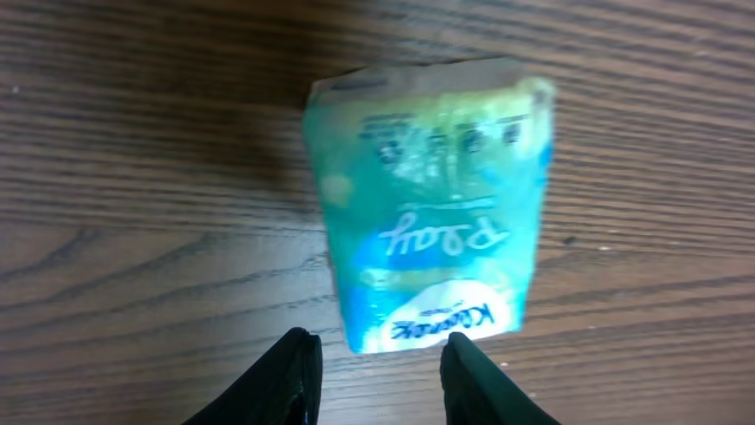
**Question:** Tell me how to nudge the arm so it's aiming right at the teal packet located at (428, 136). (Unit: centimetres)
**Answer:** right by 1 cm, up by 5 cm

